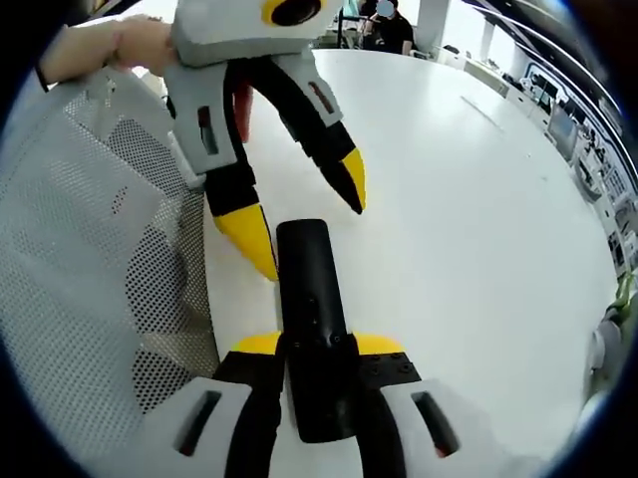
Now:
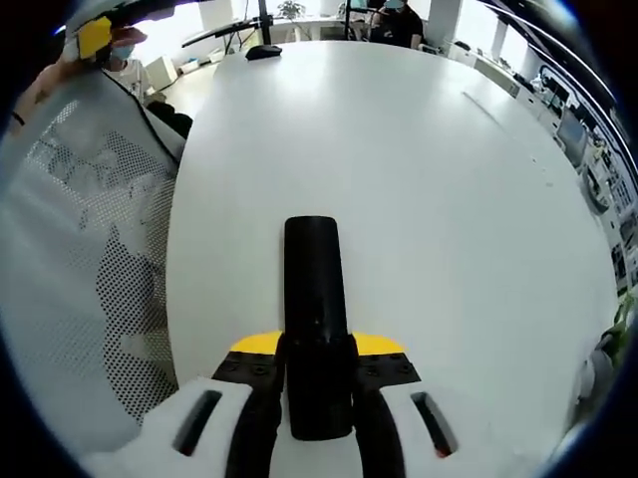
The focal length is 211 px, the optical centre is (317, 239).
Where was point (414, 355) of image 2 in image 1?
[458, 324]
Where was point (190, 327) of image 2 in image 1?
[238, 323]
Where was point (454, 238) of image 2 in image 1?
[473, 224]
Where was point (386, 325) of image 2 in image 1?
[433, 299]
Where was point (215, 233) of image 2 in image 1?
hidden
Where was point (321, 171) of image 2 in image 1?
hidden
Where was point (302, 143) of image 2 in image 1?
hidden
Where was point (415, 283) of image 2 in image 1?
[450, 262]
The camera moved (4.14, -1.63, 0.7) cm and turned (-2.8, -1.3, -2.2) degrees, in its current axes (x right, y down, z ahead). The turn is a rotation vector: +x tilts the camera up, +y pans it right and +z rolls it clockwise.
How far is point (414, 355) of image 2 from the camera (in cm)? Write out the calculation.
Same point in image 1: (458, 324)
Lens distortion: too large to triangulate
Depth: about 11.8 cm
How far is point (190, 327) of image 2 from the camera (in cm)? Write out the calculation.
Same point in image 1: (238, 323)
Lens distortion: too large to triangulate
Depth: about 12.8 cm
